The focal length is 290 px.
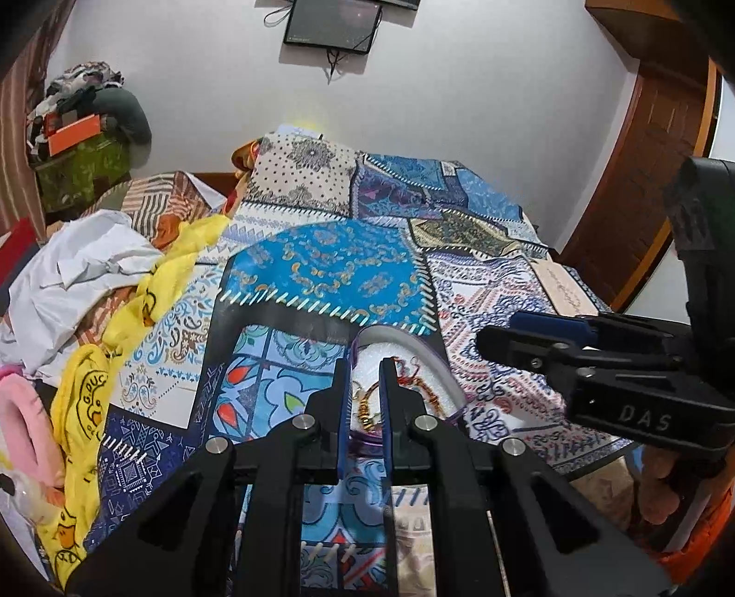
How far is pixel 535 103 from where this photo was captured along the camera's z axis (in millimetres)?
1195

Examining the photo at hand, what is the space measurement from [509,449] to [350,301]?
23.3 cm

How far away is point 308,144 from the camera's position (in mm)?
560

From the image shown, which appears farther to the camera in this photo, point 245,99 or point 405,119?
point 405,119

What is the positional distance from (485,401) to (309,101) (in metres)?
1.446

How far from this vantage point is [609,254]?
1447 millimetres

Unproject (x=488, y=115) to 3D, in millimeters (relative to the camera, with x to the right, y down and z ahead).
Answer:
(689, -1039, 1261)

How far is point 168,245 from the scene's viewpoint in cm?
61.5

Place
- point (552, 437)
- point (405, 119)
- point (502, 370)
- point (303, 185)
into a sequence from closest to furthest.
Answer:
point (552, 437) → point (502, 370) → point (303, 185) → point (405, 119)

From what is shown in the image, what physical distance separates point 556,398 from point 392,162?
28.01 inches

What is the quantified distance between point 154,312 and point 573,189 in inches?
96.83

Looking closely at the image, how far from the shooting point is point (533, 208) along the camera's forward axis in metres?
1.758

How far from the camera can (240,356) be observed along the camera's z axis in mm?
206

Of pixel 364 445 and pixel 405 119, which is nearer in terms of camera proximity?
pixel 364 445

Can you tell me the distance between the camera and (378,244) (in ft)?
1.290

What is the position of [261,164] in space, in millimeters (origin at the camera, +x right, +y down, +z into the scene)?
(-226, -286, 528)

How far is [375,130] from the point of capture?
129.3 centimetres

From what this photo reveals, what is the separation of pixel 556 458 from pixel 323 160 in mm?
629

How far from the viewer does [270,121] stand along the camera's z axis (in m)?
1.161

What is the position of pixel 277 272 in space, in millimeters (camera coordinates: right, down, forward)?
(-88, -26, 270)

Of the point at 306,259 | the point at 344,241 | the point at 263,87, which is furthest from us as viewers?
the point at 263,87

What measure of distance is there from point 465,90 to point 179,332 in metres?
1.631

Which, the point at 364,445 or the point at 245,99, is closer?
the point at 364,445
